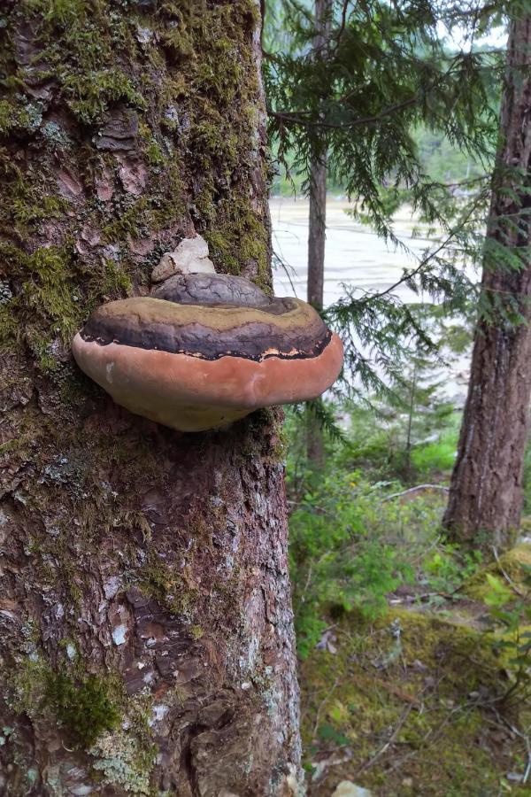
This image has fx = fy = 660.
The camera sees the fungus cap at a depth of 56.3 cm.
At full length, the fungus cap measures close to 23.6 cm.
